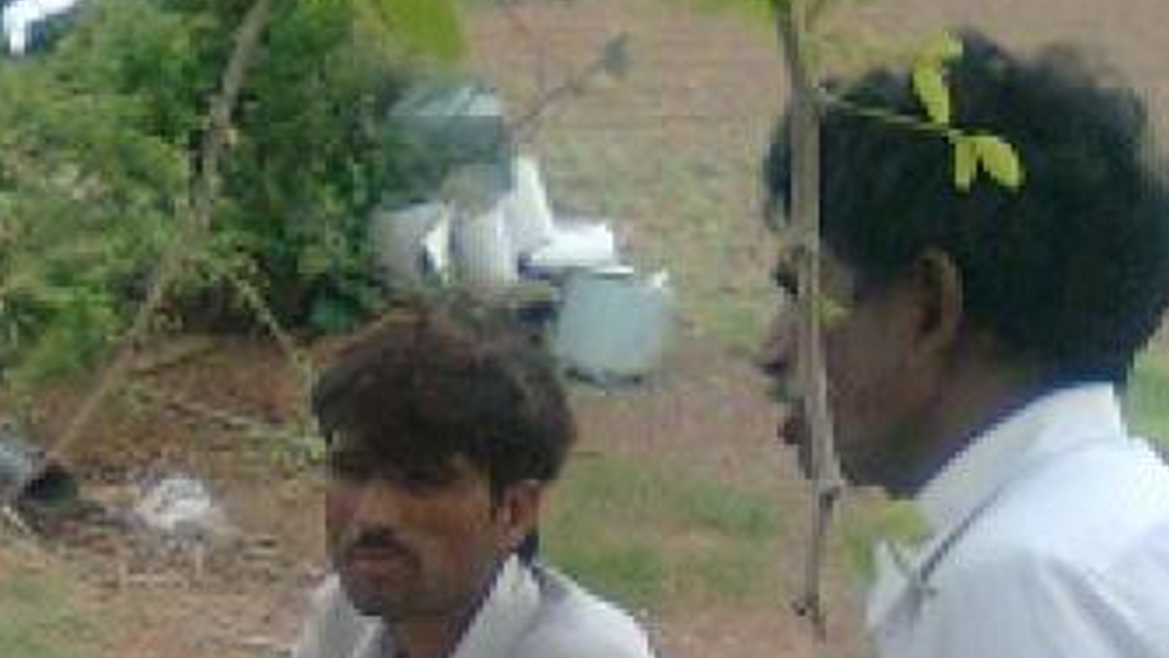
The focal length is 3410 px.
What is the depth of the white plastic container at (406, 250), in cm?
754.7
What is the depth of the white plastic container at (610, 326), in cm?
760.2
